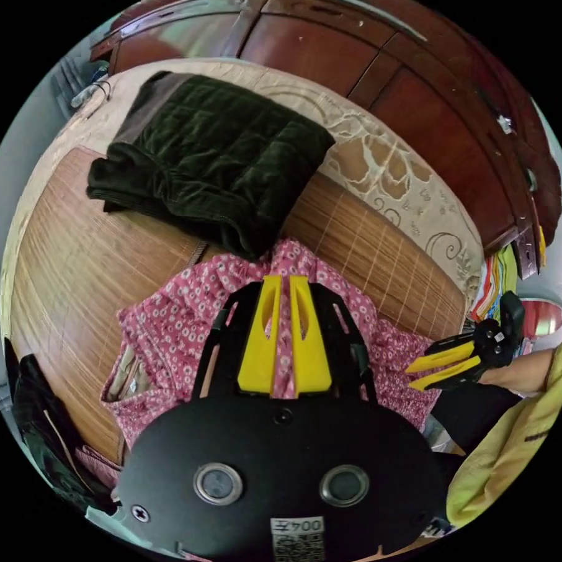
(1) From the camera's point of view, how much farther is the spot at <137, 258> than the spot at <196, 201>?
A. 0.037 metres B. 0.155 metres C. 0.060 metres D. 0.096 metres
Solution: C
(2) From the camera's point of view, how much farther is the spot at <394, 293> than the spot at <145, 263>?
A. 0.099 metres B. 0.058 metres
Solution: A
(3) From the camera's point of view, how much farther is the spot at <389, 353> than the spot at <148, 347>?
A. 0.021 metres B. 0.087 metres C. 0.043 metres
Solution: B
(4) Any idea how far the spot at <247, 247> is from the spot at <148, 347>?
A. 0.098 metres B. 0.211 metres
Solution: B
(5) Distance of the spot at <247, 247> from the lens?
A. 0.068 metres B. 0.319 metres C. 0.190 metres D. 0.113 metres
Solution: C
(6) How far is it from the spot at <196, 201> over to the spot at <137, 258>?
A. 0.043 metres B. 0.166 metres C. 0.085 metres D. 0.022 metres
Solution: B
